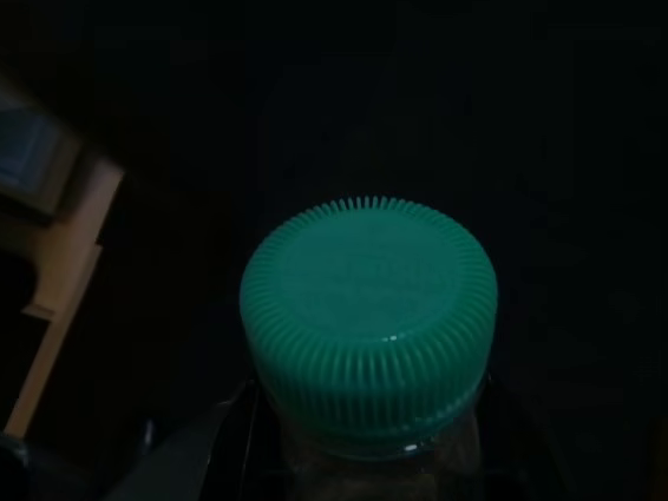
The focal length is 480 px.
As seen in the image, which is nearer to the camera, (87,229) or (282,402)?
(282,402)

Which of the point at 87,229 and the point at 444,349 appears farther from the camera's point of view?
the point at 87,229

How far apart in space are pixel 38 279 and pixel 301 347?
2.235ft

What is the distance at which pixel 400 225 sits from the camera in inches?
2.93

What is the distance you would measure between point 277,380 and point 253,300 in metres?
0.012

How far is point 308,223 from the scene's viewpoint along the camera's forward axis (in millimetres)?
76

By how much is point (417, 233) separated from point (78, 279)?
0.660 metres

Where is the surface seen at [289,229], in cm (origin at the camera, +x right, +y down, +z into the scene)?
(-0.7, -0.3, 7.7)

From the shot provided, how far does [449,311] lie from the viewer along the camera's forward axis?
2.47 inches

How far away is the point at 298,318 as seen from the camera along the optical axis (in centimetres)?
6.3

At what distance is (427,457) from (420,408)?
14 millimetres

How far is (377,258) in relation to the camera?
0.070 m

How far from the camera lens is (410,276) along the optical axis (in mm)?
67

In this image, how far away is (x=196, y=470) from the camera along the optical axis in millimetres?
76

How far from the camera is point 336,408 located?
0.060 meters

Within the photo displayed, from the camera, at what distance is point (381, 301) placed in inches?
2.52

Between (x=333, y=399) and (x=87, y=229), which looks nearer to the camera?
(x=333, y=399)

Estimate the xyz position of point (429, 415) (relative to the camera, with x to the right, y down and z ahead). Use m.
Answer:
(0.012, 0.021, 0.062)

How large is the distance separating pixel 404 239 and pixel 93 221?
662 millimetres

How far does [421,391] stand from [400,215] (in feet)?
0.095

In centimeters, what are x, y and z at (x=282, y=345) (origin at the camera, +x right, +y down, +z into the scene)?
(-0.7, 1.3, 6.2)
